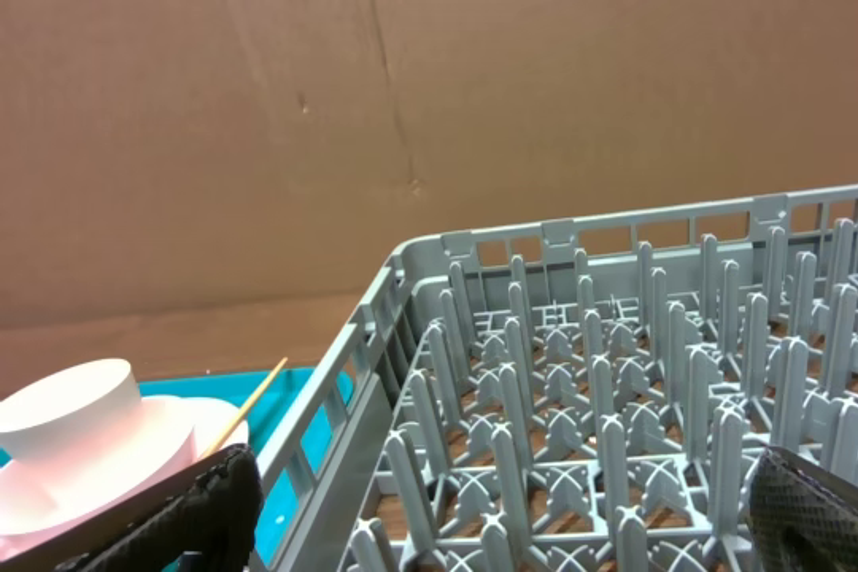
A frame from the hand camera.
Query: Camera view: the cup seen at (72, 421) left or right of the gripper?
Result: Left
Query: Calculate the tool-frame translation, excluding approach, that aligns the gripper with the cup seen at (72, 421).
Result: Left: 0.260 m, down: 0.131 m
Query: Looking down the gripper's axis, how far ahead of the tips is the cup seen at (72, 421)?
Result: 0.170 m
